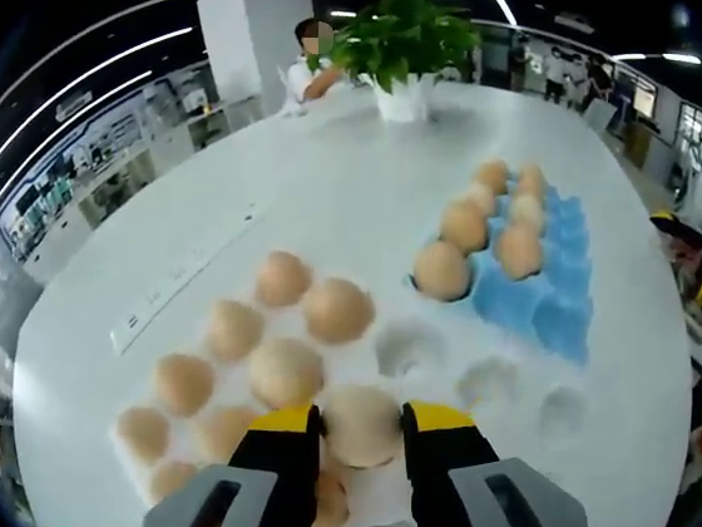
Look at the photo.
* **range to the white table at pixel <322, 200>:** 34 centimetres
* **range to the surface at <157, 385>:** 12 centimetres
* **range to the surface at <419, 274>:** 18 centimetres
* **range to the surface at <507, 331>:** 14 centimetres
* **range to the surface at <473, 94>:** 91 centimetres
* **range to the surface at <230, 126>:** 292 centimetres
